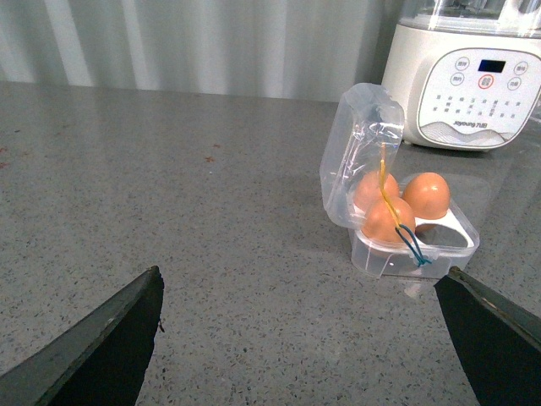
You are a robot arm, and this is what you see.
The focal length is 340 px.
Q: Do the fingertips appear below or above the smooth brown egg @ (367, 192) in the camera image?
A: Below
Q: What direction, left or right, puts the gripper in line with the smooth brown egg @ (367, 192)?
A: Right
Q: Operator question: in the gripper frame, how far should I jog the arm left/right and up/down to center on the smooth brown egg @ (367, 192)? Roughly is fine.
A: 6 centimetres to the right / 5 centimetres down
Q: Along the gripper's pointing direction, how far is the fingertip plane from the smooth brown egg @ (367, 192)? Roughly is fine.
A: ~15 centimetres
